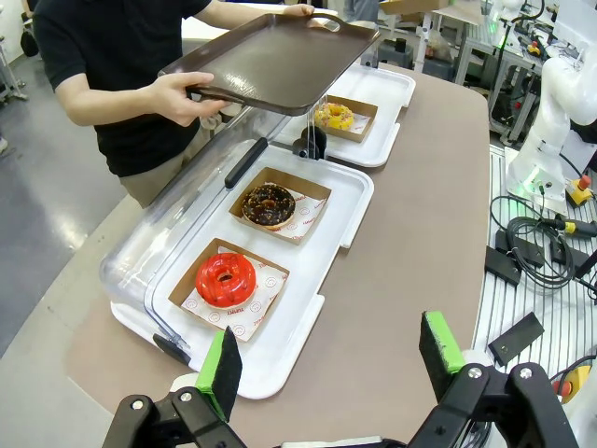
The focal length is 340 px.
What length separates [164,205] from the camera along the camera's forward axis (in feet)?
1.284

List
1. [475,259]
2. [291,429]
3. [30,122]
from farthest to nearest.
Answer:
[30,122] > [475,259] > [291,429]

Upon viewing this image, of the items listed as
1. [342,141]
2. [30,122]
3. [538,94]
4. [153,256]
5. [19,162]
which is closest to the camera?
[153,256]

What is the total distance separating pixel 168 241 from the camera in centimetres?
36.4

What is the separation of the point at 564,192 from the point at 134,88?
121.5 cm

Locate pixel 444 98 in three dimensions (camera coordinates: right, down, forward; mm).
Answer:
(439, -387, 891)

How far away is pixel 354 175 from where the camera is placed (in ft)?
2.114

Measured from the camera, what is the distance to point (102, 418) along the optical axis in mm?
1083

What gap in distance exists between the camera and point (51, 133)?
7.443 ft

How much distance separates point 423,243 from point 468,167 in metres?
0.270

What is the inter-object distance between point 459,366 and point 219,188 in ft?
1.117

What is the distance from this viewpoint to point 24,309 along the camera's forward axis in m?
1.356

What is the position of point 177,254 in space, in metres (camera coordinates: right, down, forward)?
(-0.134, 0.029, 0.361)

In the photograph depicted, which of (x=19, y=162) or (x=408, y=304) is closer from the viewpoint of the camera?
(x=408, y=304)

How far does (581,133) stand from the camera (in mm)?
1620

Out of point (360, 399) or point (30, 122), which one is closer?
point (360, 399)

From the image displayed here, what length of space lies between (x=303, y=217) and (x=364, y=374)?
28.9 cm

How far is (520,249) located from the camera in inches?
28.45

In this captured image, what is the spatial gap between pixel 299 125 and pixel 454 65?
210.9 cm

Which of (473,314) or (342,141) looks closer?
(473,314)

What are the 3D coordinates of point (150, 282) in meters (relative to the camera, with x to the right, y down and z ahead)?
(-0.160, 0.059, 0.343)

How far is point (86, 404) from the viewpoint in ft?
3.637

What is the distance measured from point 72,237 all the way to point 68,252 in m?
0.103
